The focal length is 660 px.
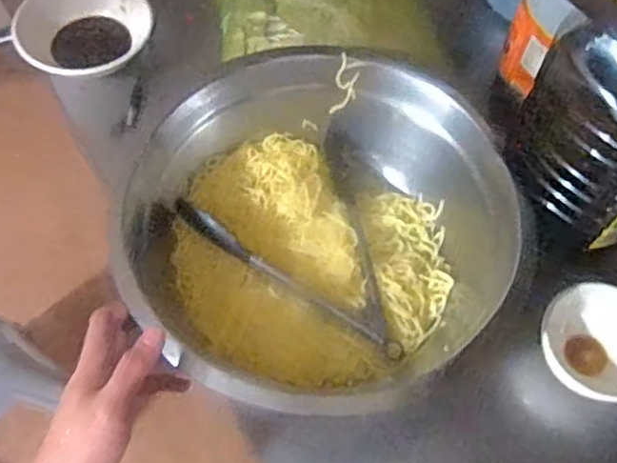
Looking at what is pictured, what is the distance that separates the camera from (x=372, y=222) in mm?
645

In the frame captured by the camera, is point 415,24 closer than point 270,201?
No

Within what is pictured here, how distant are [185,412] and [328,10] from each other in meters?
1.122

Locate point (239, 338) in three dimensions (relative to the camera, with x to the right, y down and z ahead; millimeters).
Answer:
(-58, 91, 564)

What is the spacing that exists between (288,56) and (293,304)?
0.743 ft

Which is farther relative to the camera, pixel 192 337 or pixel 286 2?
pixel 286 2

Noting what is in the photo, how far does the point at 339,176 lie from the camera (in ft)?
2.143

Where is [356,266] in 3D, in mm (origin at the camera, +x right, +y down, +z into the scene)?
(44, 32, 608)

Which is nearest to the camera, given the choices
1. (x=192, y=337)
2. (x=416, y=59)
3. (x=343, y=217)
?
(x=192, y=337)

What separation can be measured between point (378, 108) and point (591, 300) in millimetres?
268

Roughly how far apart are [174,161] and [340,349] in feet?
0.733

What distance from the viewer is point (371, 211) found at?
653 mm

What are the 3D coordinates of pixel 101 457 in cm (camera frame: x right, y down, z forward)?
(-13.1, 14.3, 42.1)

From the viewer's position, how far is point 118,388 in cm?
42.1

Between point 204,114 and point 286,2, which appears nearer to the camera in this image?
point 204,114

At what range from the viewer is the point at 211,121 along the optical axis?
604 mm

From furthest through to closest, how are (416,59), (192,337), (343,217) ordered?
1. (416,59)
2. (343,217)
3. (192,337)

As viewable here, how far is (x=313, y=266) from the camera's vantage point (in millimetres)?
608

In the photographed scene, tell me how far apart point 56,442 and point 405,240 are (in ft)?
1.175

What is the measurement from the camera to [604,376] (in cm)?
59.3

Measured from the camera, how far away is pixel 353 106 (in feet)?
2.169

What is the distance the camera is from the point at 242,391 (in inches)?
18.53

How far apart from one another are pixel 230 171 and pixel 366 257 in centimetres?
15.8
